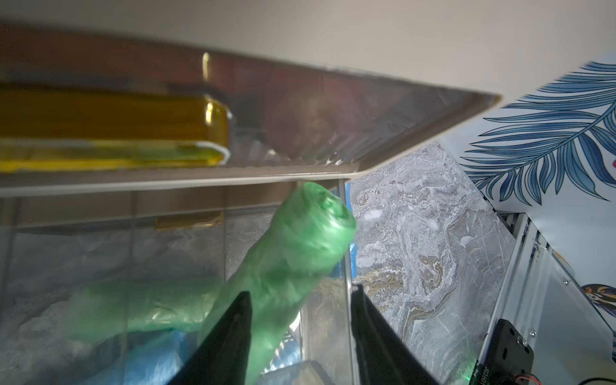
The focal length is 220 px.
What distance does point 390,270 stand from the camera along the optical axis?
0.293 m

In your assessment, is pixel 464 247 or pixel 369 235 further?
pixel 464 247

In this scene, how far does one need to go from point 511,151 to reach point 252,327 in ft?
1.652

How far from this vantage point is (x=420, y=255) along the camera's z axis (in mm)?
317

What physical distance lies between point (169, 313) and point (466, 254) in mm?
410

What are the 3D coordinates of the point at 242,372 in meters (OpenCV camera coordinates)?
(-0.023, 0.068, 0.082)

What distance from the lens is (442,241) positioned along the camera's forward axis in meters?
0.338

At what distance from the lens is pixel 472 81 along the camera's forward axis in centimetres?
5.2

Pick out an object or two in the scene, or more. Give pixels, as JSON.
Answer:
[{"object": "blurred green roll", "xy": [293, 253]}]

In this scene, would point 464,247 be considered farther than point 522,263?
No

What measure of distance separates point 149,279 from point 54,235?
0.085 m

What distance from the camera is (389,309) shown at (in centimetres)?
27.8

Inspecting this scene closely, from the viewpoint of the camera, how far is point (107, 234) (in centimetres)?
19.9

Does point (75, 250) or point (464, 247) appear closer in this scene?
point (75, 250)

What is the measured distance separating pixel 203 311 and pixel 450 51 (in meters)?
0.220

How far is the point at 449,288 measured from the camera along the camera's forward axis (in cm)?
32.0

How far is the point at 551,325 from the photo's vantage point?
373 millimetres

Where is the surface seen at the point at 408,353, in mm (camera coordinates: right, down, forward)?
(31, 47, 64)
